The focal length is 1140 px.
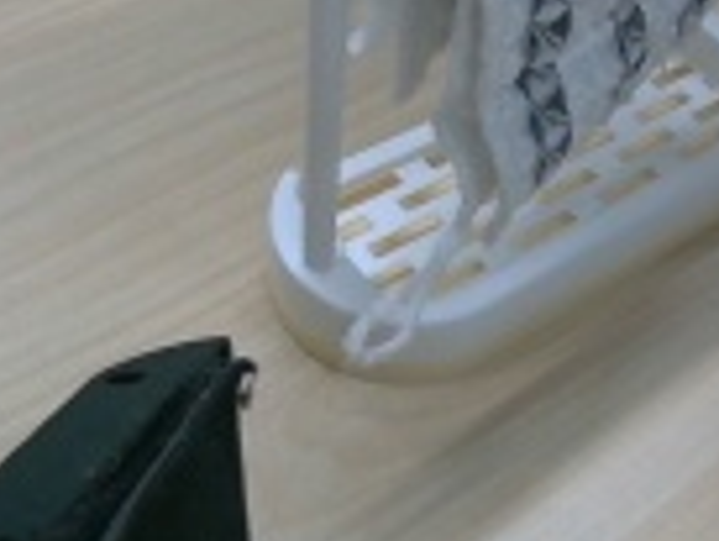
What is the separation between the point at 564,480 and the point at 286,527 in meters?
0.065

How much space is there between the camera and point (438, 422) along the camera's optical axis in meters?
0.273

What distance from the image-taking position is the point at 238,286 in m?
0.299

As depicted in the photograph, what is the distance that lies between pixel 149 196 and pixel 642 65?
13.6 centimetres

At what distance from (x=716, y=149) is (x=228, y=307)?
136mm

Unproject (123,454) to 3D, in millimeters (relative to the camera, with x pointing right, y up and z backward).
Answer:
(-16, -13, -82)

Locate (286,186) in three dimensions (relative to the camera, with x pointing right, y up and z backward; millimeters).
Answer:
(-16, 20, -287)

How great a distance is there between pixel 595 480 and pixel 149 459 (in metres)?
0.196

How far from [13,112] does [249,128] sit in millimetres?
63

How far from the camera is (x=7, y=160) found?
0.325 meters

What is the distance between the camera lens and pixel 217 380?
9.6 cm

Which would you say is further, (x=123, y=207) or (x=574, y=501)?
(x=123, y=207)

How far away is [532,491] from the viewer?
26.1 cm

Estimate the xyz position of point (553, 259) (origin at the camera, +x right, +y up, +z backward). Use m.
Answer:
(0.048, 0.002, -0.274)

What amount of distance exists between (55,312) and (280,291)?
0.056 meters

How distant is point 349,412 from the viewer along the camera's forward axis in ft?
0.901

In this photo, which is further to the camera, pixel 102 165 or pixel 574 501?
pixel 102 165

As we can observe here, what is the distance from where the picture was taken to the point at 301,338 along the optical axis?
28.3 cm

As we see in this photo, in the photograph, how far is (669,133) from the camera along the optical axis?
325mm

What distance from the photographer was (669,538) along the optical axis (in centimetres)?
25.4
